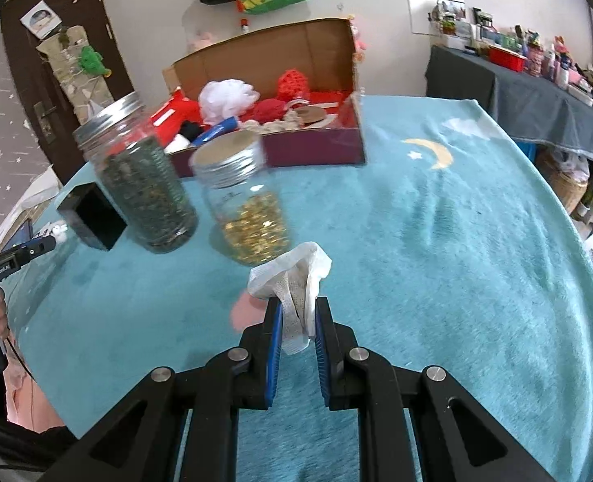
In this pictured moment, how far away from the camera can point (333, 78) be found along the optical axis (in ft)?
1.214

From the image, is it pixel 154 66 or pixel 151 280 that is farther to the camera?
pixel 154 66

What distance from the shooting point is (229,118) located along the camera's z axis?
1.039ft

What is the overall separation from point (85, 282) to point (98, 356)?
10.2 centimetres

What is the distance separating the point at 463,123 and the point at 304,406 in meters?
0.368

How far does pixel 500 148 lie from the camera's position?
0.685 feet

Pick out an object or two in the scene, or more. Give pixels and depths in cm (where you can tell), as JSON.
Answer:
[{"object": "white mesh cloth", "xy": [293, 283]}, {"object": "teal cloth", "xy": [440, 266], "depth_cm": 13.7}]

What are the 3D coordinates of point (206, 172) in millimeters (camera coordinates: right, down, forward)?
(-45, -35, 118)

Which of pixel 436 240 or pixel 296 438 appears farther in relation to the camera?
pixel 436 240

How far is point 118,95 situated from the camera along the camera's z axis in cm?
115.1

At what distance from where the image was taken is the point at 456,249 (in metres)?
0.142

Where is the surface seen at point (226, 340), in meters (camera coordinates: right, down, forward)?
(-0.040, 0.058, 0.134)

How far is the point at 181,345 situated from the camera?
0.136 meters

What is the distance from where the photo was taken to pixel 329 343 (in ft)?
0.276

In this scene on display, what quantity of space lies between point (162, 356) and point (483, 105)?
844 millimetres

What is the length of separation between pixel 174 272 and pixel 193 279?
2.2 cm

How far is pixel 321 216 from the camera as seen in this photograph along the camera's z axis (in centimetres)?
18.8

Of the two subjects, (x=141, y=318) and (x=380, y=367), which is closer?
(x=380, y=367)
